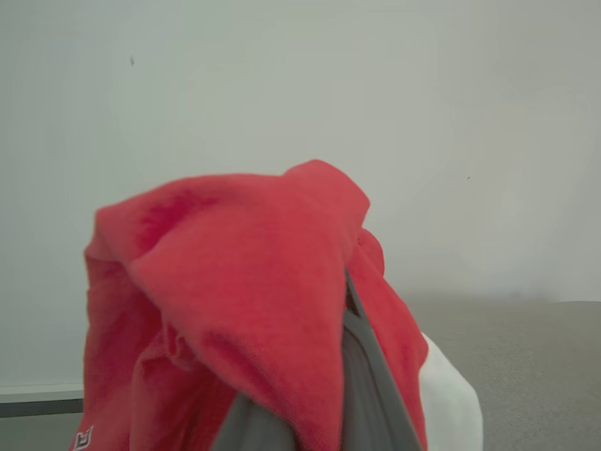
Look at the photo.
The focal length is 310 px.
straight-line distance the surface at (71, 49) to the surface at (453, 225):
59.1 cm
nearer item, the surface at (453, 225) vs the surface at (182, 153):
the surface at (182, 153)
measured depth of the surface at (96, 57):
35.4 cm
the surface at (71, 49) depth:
34.7 cm
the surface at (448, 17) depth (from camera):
40.7 cm
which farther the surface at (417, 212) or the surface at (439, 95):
the surface at (417, 212)
